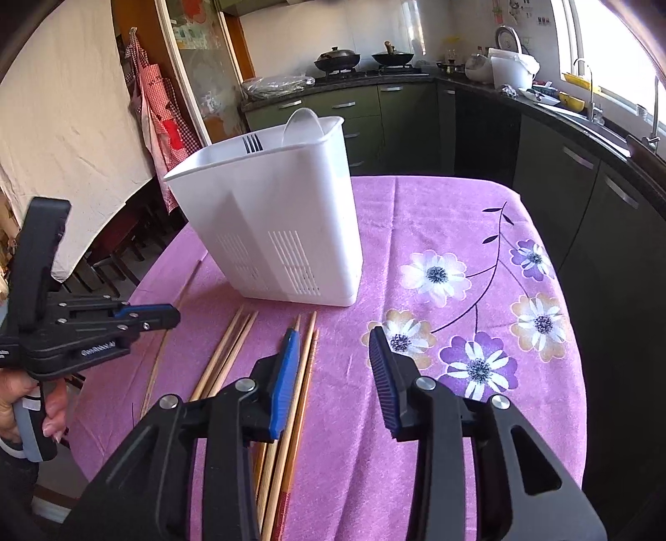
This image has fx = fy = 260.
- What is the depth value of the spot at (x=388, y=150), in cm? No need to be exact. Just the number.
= 160
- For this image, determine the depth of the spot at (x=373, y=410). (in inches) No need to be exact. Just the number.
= 7
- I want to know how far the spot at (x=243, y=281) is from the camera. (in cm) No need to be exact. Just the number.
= 25
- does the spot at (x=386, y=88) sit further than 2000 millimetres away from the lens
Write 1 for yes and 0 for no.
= 0
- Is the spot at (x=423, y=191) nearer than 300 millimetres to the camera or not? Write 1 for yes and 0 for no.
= 0
